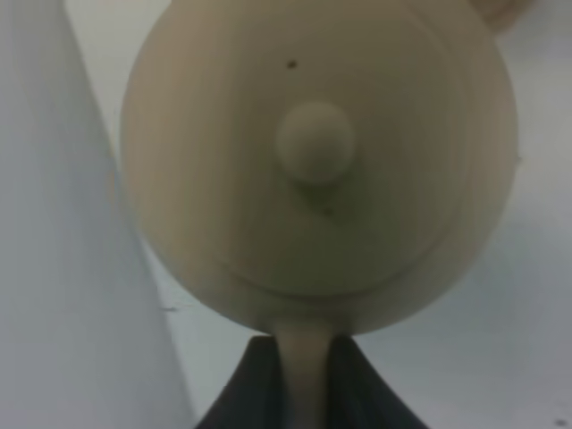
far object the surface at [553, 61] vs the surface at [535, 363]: surface at [535, 363]
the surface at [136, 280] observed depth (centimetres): 28.5
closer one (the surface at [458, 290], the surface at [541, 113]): surface at [541, 113]
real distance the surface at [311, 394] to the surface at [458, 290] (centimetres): 12.4
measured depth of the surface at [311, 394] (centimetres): 10.2
